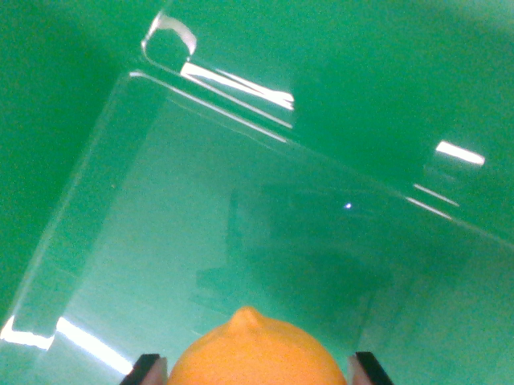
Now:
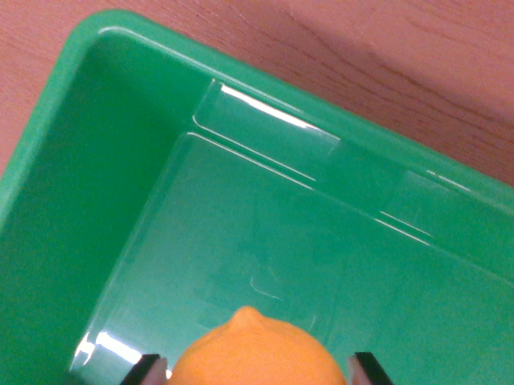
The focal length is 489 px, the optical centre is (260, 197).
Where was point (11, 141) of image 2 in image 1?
out of view
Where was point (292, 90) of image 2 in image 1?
out of view
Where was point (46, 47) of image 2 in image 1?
out of view
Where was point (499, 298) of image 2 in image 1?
out of view
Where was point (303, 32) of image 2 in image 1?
out of view
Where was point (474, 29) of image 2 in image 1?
out of view
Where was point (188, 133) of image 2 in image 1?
[132, 74]
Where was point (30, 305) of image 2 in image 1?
out of view
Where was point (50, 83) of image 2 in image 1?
out of view
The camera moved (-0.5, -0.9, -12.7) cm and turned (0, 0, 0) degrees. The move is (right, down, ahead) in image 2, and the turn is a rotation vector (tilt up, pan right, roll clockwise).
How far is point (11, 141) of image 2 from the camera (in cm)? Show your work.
In image 1: out of view, so can't triangulate
Depth by eye ~ 36.4 cm
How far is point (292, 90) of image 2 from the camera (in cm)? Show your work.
In image 1: out of view, so can't triangulate
Depth by eye ~ 21.8 cm
